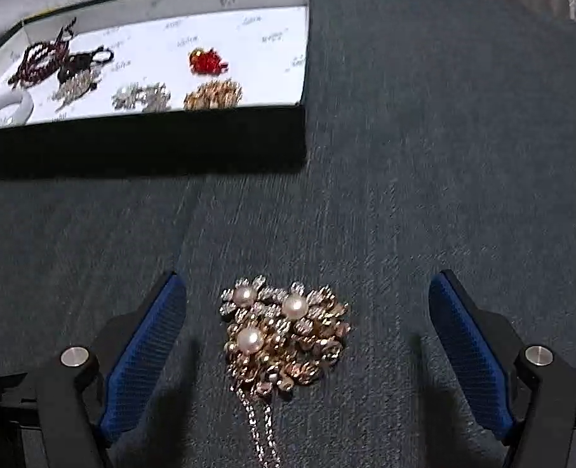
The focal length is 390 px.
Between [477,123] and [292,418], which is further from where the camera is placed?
[477,123]

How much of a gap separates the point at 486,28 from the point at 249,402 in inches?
14.40

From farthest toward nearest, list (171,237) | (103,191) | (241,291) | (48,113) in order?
(48,113) > (103,191) > (171,237) > (241,291)

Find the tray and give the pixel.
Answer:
[106, 148]

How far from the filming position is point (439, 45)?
0.28 meters

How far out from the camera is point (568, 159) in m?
0.19

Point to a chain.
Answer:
(284, 339)

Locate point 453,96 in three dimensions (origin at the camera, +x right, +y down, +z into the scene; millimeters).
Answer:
(109, -89, 230)

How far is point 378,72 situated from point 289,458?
0.24 m

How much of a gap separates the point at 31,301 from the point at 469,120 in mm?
263

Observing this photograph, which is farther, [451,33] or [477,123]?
[451,33]

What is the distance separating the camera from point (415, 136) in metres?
0.21

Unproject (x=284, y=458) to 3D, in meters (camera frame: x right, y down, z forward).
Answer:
(-0.002, 0.078, 0.119)

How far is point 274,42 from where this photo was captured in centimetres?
27.5

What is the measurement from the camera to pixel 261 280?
0.16 metres

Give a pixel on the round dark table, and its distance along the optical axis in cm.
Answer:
(500, 148), 19.7 cm

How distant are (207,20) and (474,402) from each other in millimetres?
351

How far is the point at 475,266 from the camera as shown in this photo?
0.512ft

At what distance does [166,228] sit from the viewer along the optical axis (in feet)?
0.59

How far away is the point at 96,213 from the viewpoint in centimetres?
19.0
